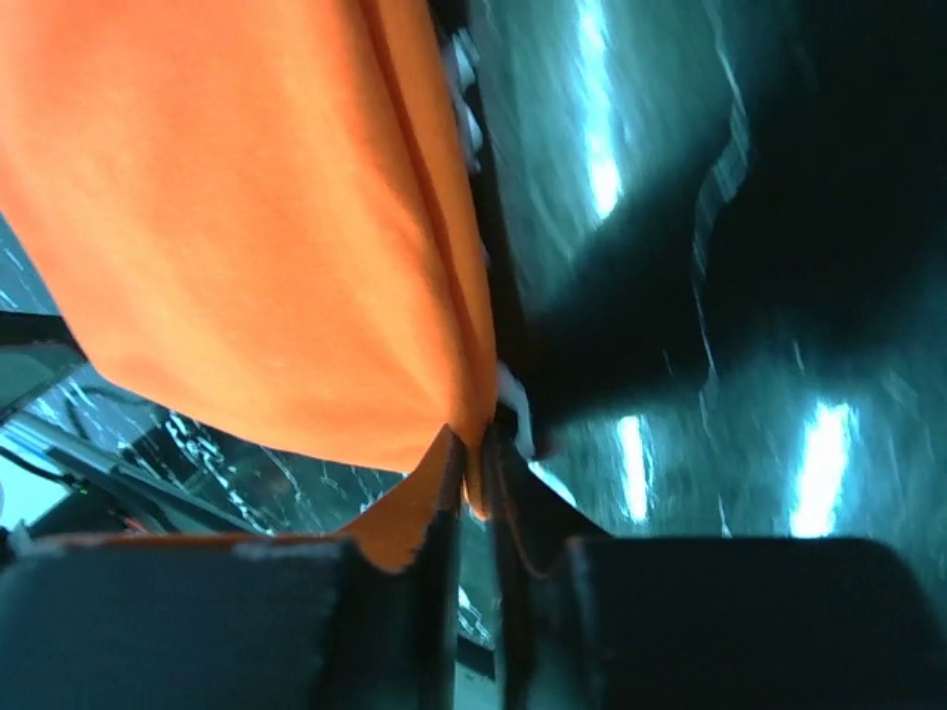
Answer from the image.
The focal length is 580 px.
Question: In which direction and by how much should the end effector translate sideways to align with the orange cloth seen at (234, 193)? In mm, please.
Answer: 57 mm left

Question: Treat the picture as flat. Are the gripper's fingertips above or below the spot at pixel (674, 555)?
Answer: above

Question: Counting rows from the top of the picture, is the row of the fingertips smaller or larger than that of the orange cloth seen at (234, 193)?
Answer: larger

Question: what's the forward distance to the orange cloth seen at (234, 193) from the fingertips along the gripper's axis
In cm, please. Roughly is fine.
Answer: 4 cm

